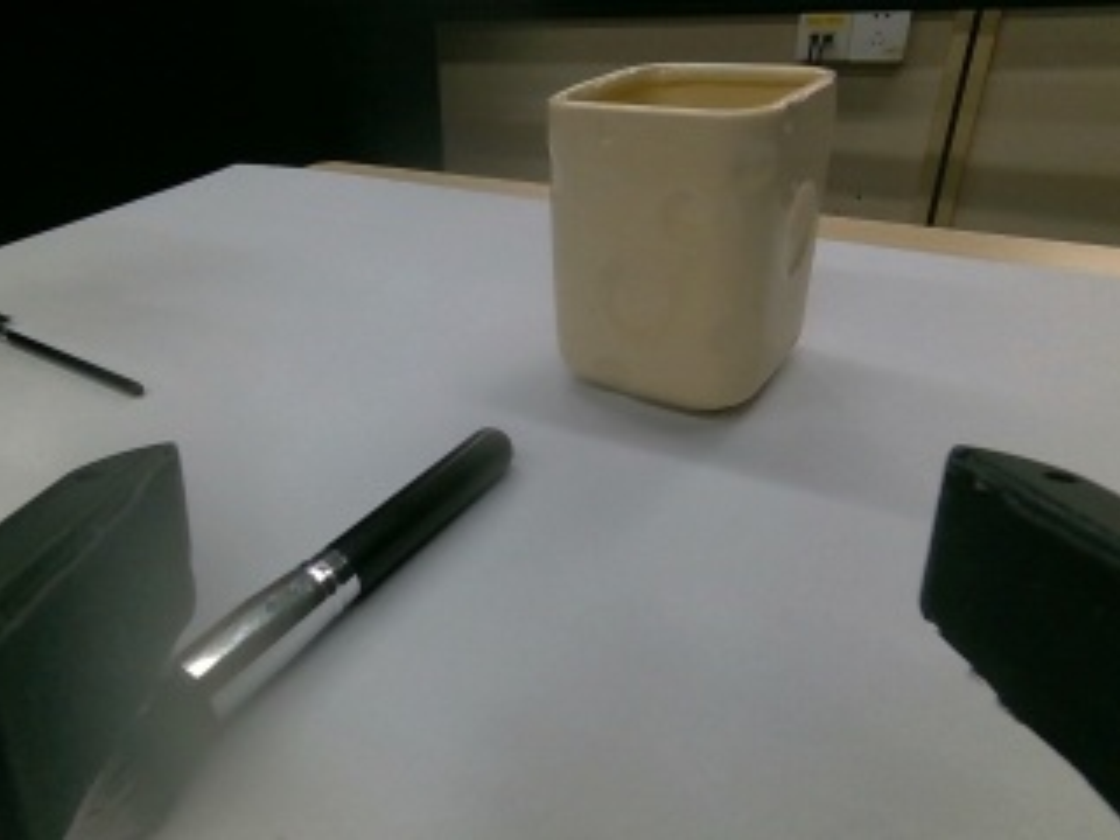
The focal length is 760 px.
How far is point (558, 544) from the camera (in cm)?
23.0
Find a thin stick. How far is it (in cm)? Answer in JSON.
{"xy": [50, 351], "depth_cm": 37.1}
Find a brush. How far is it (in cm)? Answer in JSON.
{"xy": [341, 561], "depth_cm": 21.1}
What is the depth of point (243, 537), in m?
0.247
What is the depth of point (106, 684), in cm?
7.0
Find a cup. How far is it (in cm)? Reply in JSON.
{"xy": [691, 229], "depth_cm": 23.9}
